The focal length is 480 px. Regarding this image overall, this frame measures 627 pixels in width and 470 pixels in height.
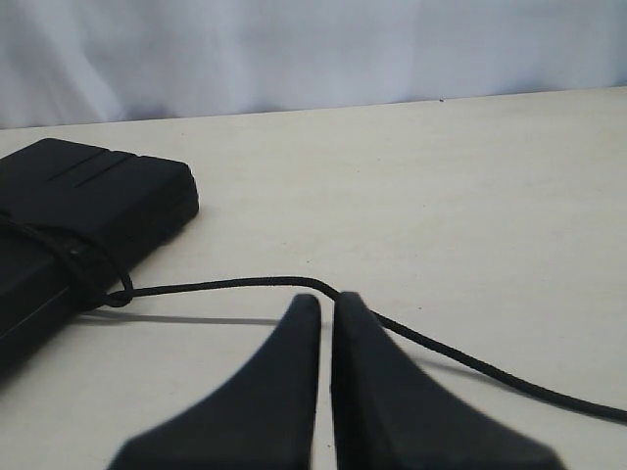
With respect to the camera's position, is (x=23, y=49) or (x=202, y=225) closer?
(x=202, y=225)

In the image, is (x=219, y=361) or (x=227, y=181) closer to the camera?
(x=219, y=361)

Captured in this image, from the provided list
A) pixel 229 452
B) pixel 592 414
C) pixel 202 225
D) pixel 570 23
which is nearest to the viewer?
pixel 229 452

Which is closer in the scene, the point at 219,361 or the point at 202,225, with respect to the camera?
the point at 219,361

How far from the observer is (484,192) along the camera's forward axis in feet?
1.621

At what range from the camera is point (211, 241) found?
466mm

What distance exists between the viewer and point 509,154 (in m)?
0.554

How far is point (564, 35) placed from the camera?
0.650 metres

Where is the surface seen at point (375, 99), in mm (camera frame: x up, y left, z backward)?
(171, -92, -706)

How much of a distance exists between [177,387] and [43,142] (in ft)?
1.132

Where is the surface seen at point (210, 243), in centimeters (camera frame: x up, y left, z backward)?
(-2.6, 9.8, -46.4)

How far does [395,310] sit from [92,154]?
346mm

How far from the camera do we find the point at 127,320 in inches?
15.27

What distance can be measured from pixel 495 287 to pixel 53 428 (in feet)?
1.078

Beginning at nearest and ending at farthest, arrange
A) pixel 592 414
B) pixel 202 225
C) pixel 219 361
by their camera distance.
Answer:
pixel 592 414, pixel 219 361, pixel 202 225

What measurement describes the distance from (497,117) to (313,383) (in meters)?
0.624

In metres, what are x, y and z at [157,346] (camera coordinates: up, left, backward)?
(-0.097, 0.116, -0.363)

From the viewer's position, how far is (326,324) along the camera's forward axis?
0.364 meters

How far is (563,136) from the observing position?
57.8 cm

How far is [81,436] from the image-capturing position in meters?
0.308

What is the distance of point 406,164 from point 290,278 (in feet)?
0.776

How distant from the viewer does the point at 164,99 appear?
724 millimetres

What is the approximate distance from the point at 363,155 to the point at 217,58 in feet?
0.875
